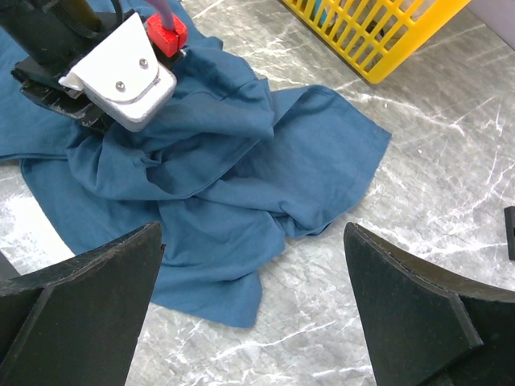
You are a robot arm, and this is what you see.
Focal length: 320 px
### Along the direction of approach, how far does the blue cloth near 242,166 lie ahead of the tips? (Unit: centimeters)
16.7cm

### Can you see if the blue cloth near 242,166 is left of the fingertips? Reply YES or NO.
YES

